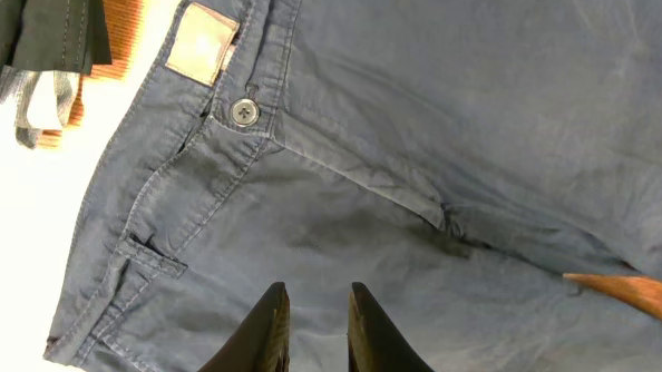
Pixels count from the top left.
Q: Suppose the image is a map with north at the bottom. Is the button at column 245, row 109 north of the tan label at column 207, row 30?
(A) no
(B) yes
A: B
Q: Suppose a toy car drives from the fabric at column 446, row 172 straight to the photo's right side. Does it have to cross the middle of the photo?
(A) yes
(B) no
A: B
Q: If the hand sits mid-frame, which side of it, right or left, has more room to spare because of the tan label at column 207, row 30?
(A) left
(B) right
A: B
